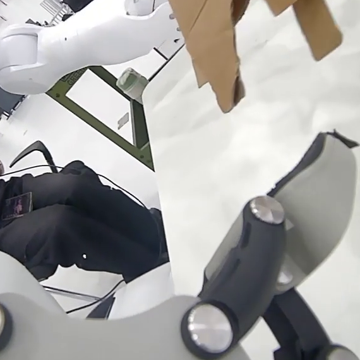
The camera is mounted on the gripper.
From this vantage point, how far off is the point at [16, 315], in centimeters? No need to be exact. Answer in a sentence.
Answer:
The point at [16, 315] lies at roughly 6 centimeters from the camera.
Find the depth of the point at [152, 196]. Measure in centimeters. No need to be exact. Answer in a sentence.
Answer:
The point at [152, 196] has a depth from the camera of 157 centimeters.
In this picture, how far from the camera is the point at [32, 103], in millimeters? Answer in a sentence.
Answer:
Relative to the camera, the point at [32, 103] sits at a depth of 4307 millimeters.
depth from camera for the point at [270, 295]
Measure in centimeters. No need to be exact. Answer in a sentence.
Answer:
The distance between the lens and the point at [270, 295] is 8 centimeters.
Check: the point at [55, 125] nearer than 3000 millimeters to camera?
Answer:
no
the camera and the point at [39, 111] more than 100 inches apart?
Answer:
yes
